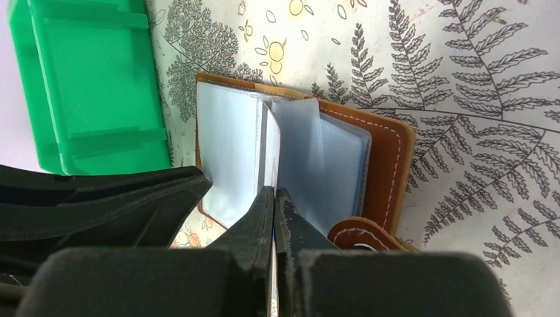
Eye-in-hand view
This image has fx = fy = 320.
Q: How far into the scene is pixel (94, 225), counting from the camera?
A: about 16.0 centimetres
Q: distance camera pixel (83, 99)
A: about 21.9 centimetres
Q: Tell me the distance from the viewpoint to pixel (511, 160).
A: about 10.2 centimetres
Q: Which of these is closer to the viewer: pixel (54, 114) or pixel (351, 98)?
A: pixel (351, 98)
